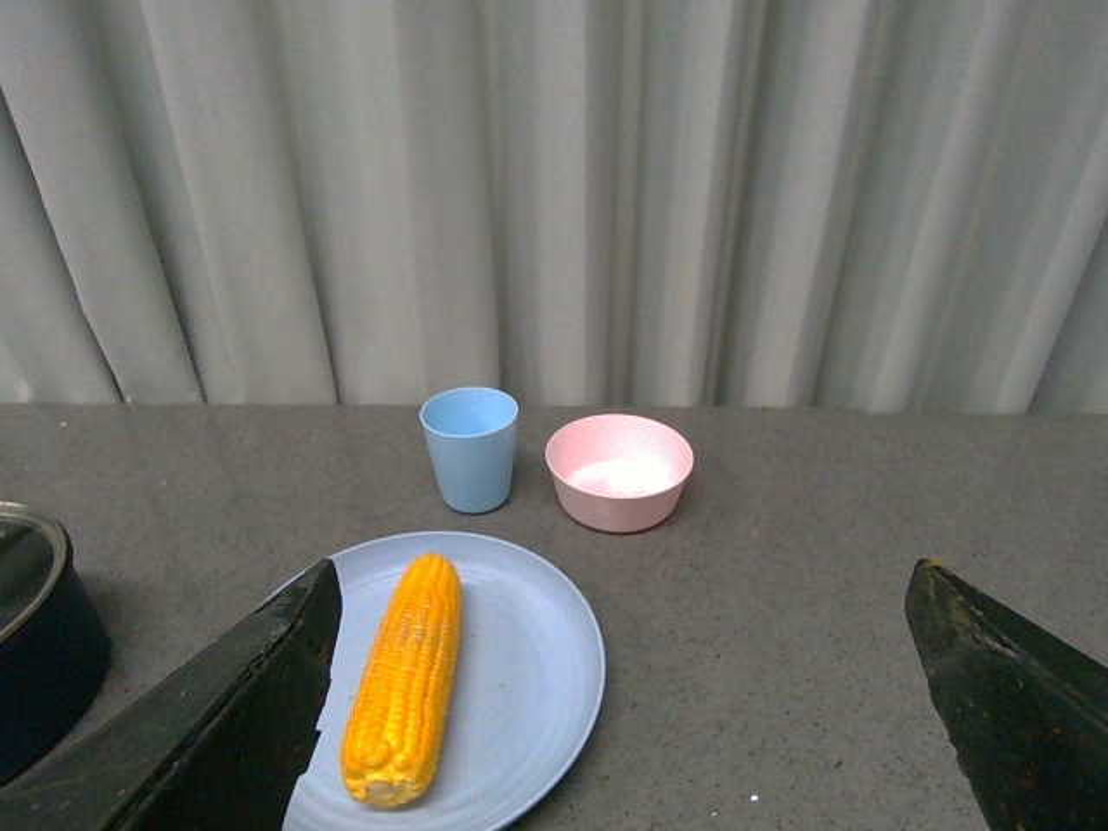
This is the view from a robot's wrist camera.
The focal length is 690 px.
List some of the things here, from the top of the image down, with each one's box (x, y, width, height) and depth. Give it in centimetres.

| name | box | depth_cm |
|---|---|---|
| gray curtain | [0, 0, 1108, 414] | 64.9 |
| blue cup | [419, 388, 100, 126] | 58.1 |
| pink bowl | [545, 414, 149, 119] | 60.5 |
| black pot | [0, 502, 111, 282] | 37.5 |
| light blue plate | [284, 531, 322, 300] | 40.4 |
| yellow corn cob | [341, 554, 120, 253] | 33.6 |

